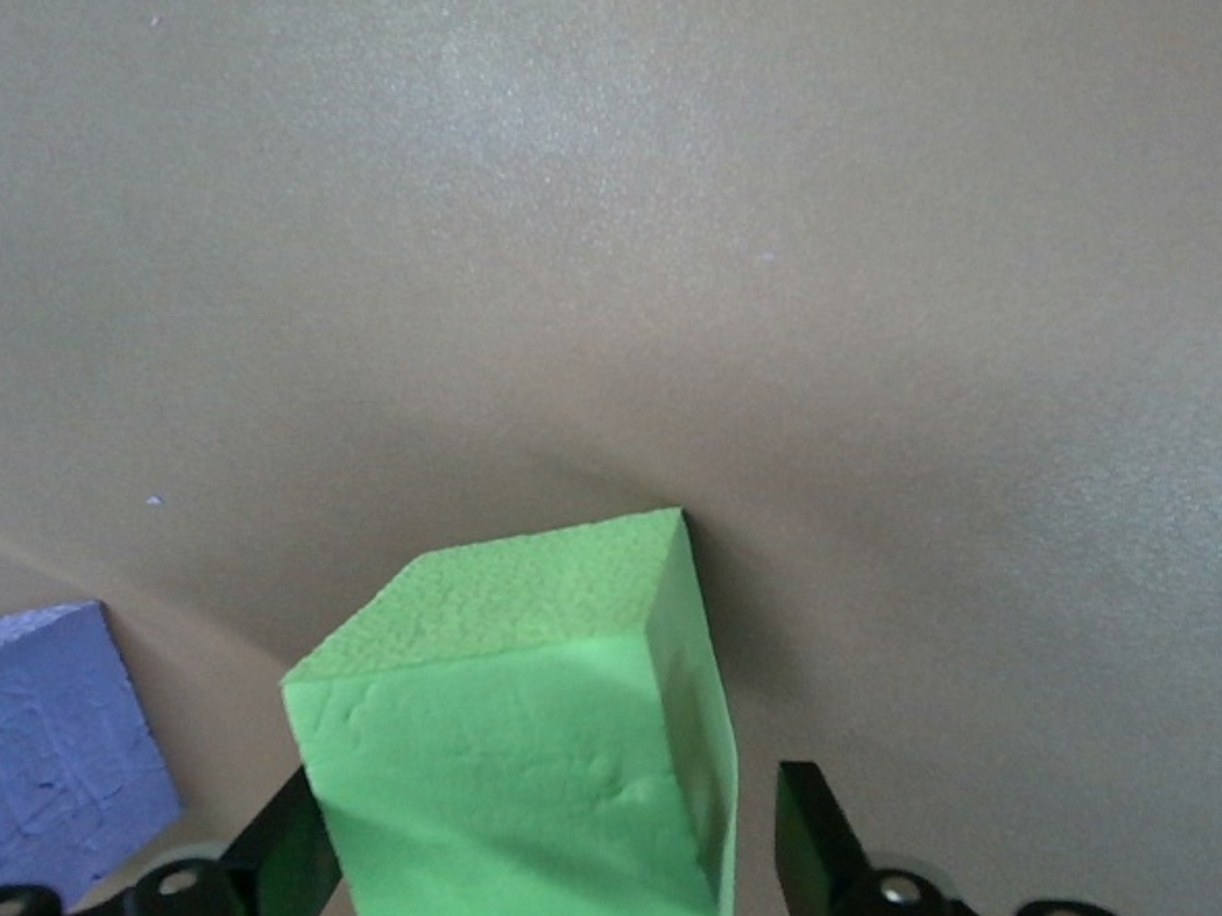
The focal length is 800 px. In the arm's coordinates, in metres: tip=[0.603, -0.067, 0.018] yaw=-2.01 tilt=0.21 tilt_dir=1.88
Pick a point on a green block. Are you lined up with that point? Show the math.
Green block: pixel (513, 728)
Where the gripper would land: (564, 807)
Error right in the picture ≈ 0.002 m
Error up in the picture ≈ 0.038 m
Picture right, in the arm's axes = (cos(yaw), sin(yaw)) = (cos(-2.01), sin(-2.01)) = (-0.425, -0.905)
Picture up, in the arm's axes = (-sin(yaw), cos(yaw)) = (0.905, -0.425)
Move = error right × picture right + error up × picture up = 0.002 × (-0.425, -0.905) + 0.038 × (0.905, -0.425) = (0.034, -0.018) m
New position = tip + move = (0.603, -0.067) + (0.034, -0.018) = (0.637, -0.085) m
Distance to move = √(0.034² + (-0.018)²) = 0.038 m
Lined up (within 0.02 m)? 0.038 ≥ 0.02, so no
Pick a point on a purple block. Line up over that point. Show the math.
Purple block: pixel (58, 784)
Where the gripper would land: (564, 807)
Error right in the picture ≈ -0.117 m
Error up in the picture ≈ -0.002 m
Picture right, in the arm's axes = (cos(yaw), sin(yaw)) = (cos(-2.01), sin(-2.01)) = (-0.425, -0.905)
Picture up, in the arm's axes = (-sin(yaw), cos(yaw)) = (0.905, -0.425)
Move = error right × picture right + error up × picture up = -0.117 × (-0.425, -0.905) + (-0.002) × (0.905, -0.425) = (0.048, 0.107) m
New position = tip + move = (0.603, -0.067) + (0.048, 0.107) = (0.651, 0.040) m
Distance to move = √(0.048² + 0.107²) = 0.117 m
Lined up to begin with (within 0.02 m)? 0.117 ≥ 0.02, so no
